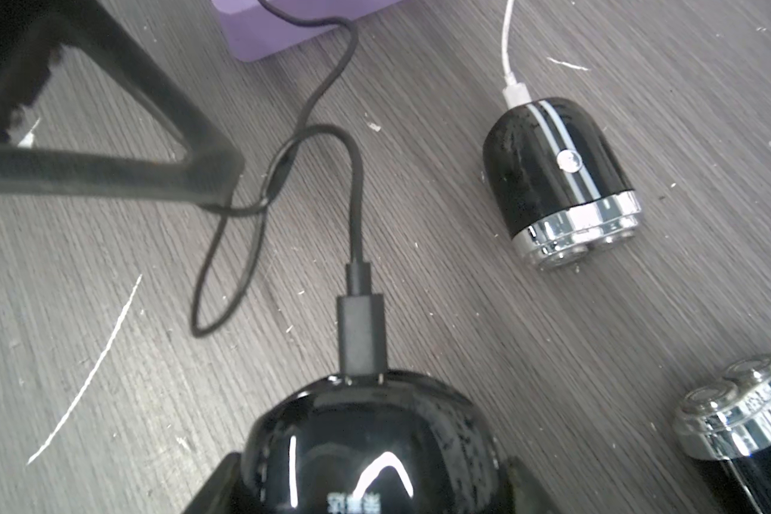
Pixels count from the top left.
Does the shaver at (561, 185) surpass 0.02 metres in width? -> Yes.
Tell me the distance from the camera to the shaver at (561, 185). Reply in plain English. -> From the lens, the shaver at (561, 185) is about 0.165 metres away.
